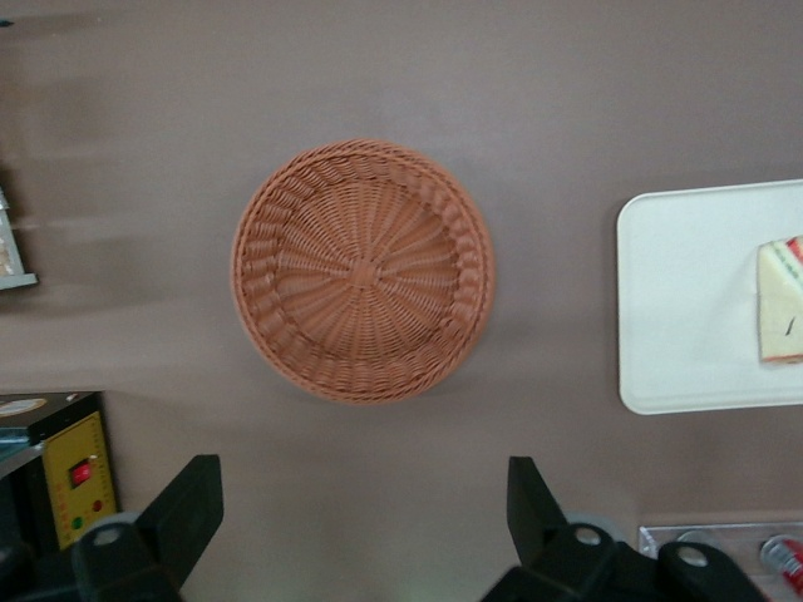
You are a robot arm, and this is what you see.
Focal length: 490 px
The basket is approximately 11 inches in width.
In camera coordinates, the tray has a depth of 23 inches.
